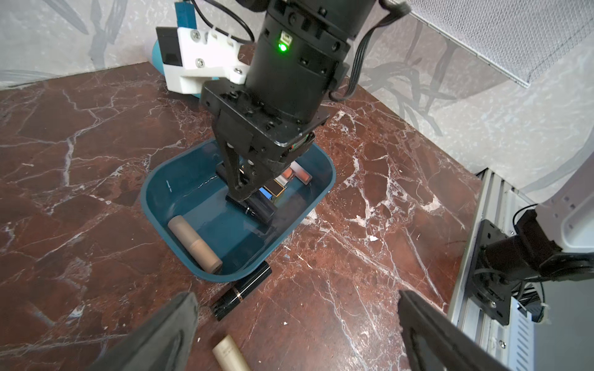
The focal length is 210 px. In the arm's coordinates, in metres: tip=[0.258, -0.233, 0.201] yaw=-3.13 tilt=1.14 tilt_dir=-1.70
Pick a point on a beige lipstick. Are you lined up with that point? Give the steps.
Beige lipstick: pixel (230, 353)
Where the gripper would land if lowered straight down: (249, 333)
Gap right in the image: about -0.020 m
Gap up in the image: about -0.017 m
Image right, in the arm's axes = (cos(yaw), sin(yaw)) = (cos(-3.13), sin(-3.13)) = (-1.000, -0.012)
Image up, in the arm's axes = (-sin(yaw), cos(yaw)) = (0.012, -1.000)
Move = gap right * image right + gap up * image up = -0.020 * (-1.000, -0.012) + (-0.017) * (0.012, -1.000) = (0.020, 0.017) m
Target = tip + move = (0.258, -0.233) + (0.020, 0.017) = (0.278, -0.216) m
Length of the move = sqrt(0.020^2 + 0.017^2) = 0.026 m
Lined up (within 0.02 m)? 0.026 >= 0.02, so no
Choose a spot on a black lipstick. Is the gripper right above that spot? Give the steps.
Black lipstick: pixel (241, 294)
Where the gripper would land if lowered straight down: (249, 333)
Gap right in the image: about -0.017 m
Gap up in the image: about 0.035 m
Image right, in the arm's axes = (cos(yaw), sin(yaw)) = (cos(-3.13), sin(-3.13)) = (-1.000, -0.012)
Image up, in the arm's axes = (-sin(yaw), cos(yaw)) = (0.012, -1.000)
Move = gap right * image right + gap up * image up = -0.017 * (-1.000, -0.012) + 0.035 * (0.012, -1.000) = (0.017, -0.035) m
Target = tip + move = (0.258, -0.233) + (0.017, -0.035) = (0.275, -0.268) m
Length of the move = sqrt(0.017^2 + (-0.035)^2) = 0.039 m
Lined up (within 0.02 m)? 0.039 >= 0.02, so no
